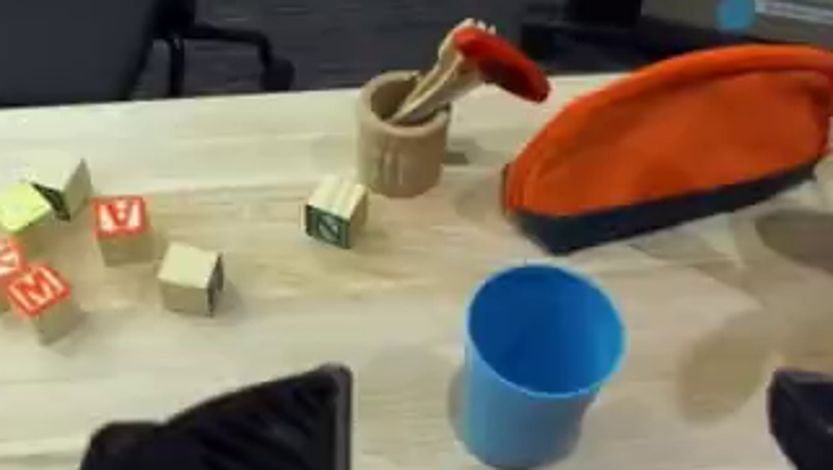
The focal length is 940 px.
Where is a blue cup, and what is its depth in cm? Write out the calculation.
Location: (533, 364)
Endpoints: (523, 467), (555, 265)
Size in pixels = √((555 − 523)² + (467 − 265)²) = 205 px
True size ≈ 11.0 cm
Depth = focal length × true size ÷ size in pixels = 940 × 11.0 ÷ 205 = 50.4 cm
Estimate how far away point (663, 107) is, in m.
0.573
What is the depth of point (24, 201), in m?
0.578
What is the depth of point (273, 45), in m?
2.010
